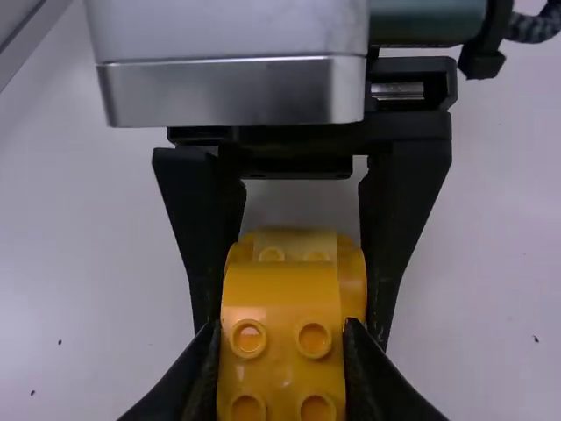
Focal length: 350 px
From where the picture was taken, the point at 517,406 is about 132 millimeters away.
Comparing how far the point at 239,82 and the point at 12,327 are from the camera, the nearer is the point at 239,82.
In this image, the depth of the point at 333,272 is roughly 96 millimeters.
